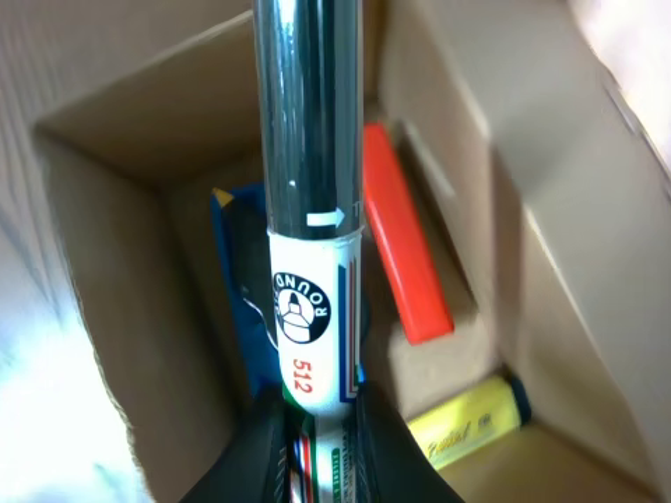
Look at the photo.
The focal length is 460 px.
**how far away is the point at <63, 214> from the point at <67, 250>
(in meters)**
about 0.014 m

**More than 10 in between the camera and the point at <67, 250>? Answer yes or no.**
no

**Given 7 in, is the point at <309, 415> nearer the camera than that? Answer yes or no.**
yes

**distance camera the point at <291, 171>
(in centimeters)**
about 6.2 cm

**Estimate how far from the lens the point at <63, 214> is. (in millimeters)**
about 155 mm

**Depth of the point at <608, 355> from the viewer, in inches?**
about 5.3 in

